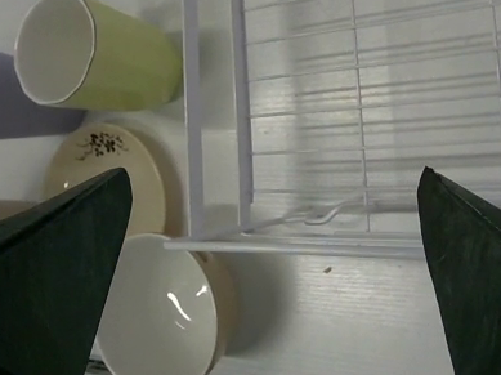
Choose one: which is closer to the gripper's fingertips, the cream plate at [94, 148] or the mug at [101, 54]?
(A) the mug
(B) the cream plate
A
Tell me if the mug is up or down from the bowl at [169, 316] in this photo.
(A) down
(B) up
B
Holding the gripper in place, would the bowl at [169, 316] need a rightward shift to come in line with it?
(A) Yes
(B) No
A
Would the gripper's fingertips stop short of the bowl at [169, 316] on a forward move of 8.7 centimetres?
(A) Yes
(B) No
B
